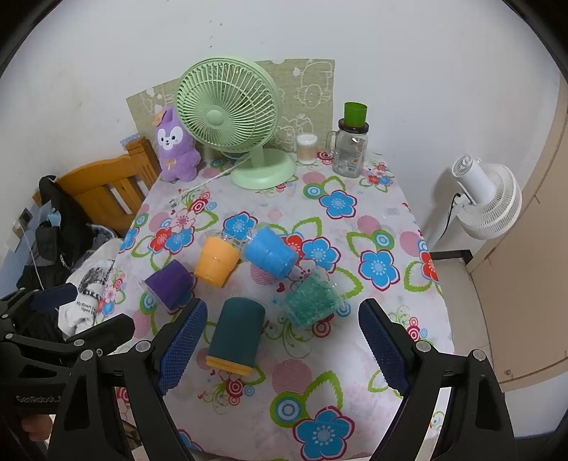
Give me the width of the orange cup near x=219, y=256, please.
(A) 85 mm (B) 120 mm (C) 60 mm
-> (C) 60 mm
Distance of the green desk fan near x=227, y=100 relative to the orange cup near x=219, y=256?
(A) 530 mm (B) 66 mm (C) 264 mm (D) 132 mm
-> (C) 264 mm
